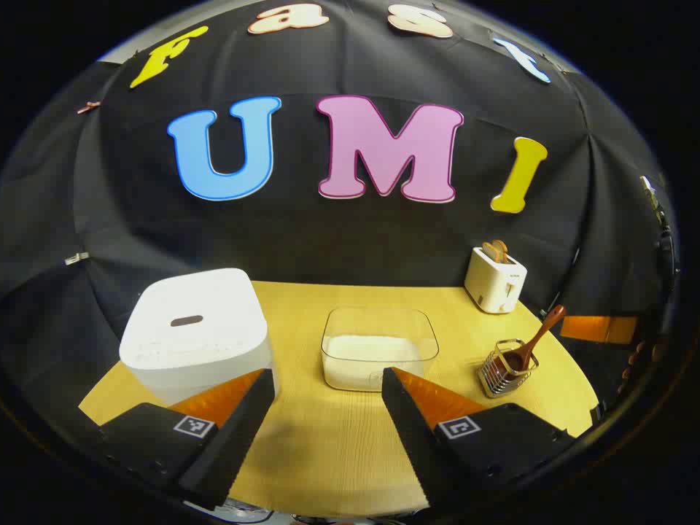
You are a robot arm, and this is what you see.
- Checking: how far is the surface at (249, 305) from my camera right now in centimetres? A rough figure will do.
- Approximately 32 cm.
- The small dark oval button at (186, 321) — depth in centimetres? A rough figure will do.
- Approximately 26 cm.
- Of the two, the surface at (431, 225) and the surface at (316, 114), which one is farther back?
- The surface at (431, 225).
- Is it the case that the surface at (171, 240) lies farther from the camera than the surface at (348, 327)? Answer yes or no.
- Yes.
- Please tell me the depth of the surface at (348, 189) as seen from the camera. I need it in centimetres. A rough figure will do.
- Approximately 54 cm.
